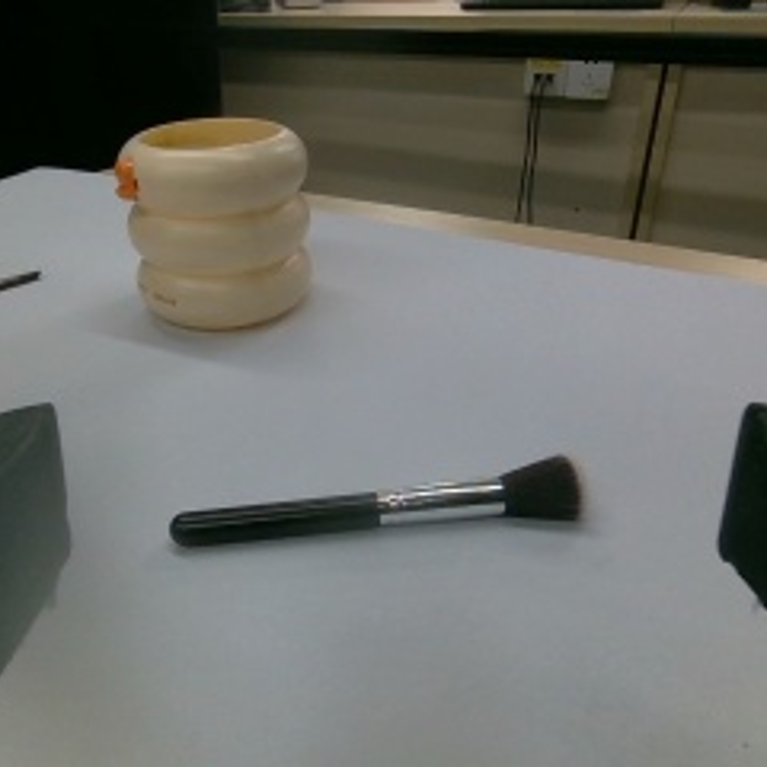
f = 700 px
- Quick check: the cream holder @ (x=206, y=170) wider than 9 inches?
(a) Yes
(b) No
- (b) No
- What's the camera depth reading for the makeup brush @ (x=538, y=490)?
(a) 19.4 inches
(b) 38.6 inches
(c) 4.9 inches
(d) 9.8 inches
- (d) 9.8 inches
